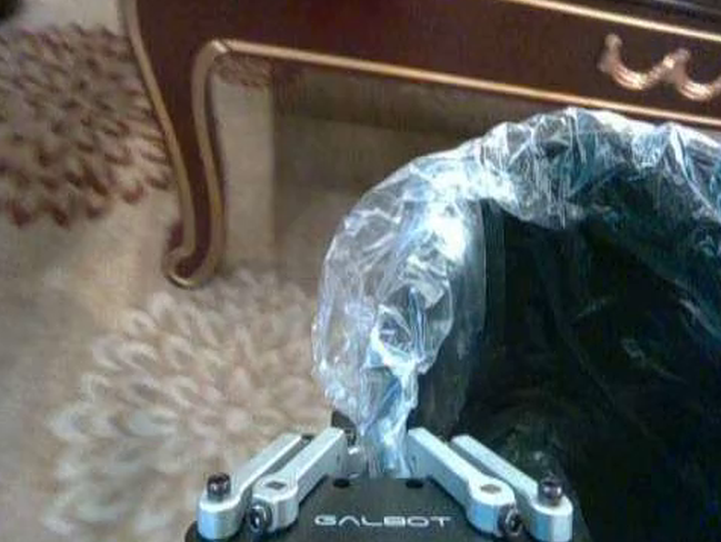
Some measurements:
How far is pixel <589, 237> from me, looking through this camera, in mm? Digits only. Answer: 221
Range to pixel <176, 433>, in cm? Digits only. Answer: 62.7
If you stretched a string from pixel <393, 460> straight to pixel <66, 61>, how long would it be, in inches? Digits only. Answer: 46.3
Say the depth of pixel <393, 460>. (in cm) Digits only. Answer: 14.9
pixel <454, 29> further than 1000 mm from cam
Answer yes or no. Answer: no
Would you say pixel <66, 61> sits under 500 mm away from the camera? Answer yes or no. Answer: no
